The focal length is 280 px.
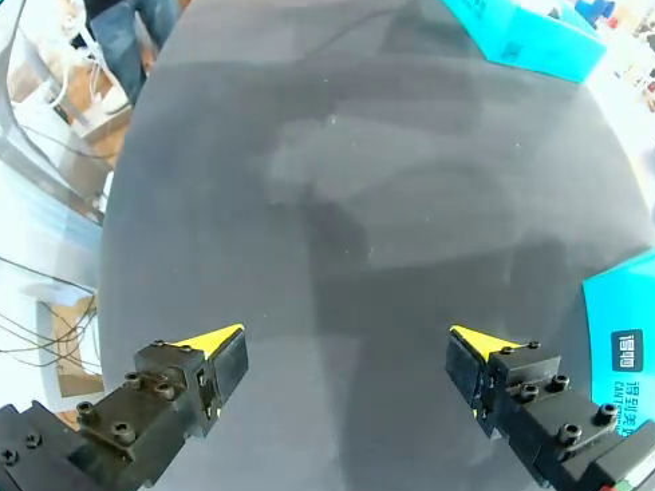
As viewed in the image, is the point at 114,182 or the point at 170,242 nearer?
the point at 170,242

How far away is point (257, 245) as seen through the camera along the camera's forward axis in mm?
294

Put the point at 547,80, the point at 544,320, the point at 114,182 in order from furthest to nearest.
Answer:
the point at 547,80 → the point at 114,182 → the point at 544,320

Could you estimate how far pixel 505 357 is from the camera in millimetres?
66

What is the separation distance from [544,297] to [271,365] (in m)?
0.322

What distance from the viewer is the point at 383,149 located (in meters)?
0.322

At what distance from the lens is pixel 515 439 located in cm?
4.8

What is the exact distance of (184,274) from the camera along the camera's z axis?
0.288 metres

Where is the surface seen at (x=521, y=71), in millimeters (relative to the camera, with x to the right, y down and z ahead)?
(371, -333, 369)

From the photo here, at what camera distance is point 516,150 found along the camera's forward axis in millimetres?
319

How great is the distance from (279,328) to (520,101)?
499mm

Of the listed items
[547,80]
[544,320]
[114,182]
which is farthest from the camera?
[547,80]

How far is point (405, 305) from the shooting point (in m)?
0.273

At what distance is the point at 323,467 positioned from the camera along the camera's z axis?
22.9 centimetres

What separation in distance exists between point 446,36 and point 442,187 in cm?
35.2

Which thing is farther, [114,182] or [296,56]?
[296,56]

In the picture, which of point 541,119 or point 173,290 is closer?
point 173,290

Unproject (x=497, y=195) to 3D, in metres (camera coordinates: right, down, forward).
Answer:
(0.211, -0.060, 0.301)

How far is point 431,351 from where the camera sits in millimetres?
259

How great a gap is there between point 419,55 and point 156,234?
47.9 cm

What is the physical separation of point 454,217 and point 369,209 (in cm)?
9.9

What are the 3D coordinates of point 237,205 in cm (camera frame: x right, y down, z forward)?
(-10.3, -4.5, 30.8)
